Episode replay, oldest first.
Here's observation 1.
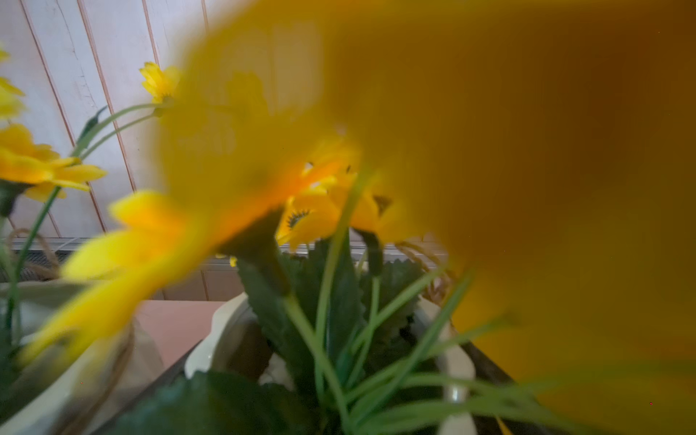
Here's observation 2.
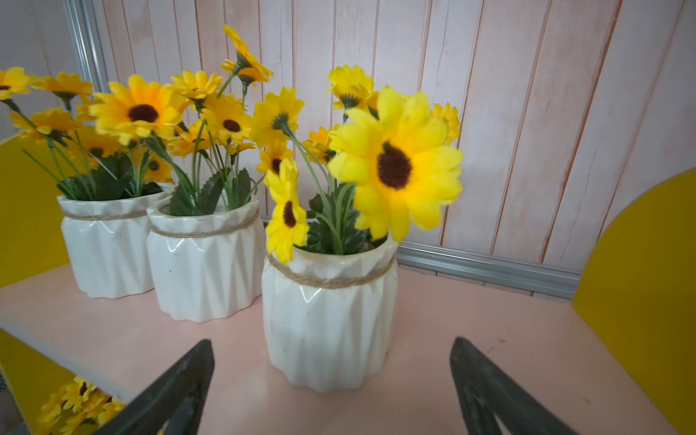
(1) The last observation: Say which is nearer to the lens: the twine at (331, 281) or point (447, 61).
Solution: The twine at (331, 281).
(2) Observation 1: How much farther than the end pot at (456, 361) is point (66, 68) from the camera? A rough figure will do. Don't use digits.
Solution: Two hundred fifty-two millimetres.
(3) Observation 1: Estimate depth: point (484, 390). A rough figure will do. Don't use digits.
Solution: Seventy-two millimetres.
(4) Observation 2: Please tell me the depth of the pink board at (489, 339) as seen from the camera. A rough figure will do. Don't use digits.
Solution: One hundred ninety-seven millimetres.
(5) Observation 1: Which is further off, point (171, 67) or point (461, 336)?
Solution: Point (171, 67).
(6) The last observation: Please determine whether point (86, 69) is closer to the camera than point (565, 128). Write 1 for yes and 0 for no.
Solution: 0
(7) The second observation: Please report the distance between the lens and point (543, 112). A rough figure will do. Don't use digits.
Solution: Three hundred thirty millimetres.
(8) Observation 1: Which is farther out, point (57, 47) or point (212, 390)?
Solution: Point (57, 47).
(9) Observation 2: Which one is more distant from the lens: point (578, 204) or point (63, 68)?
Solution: Point (63, 68).
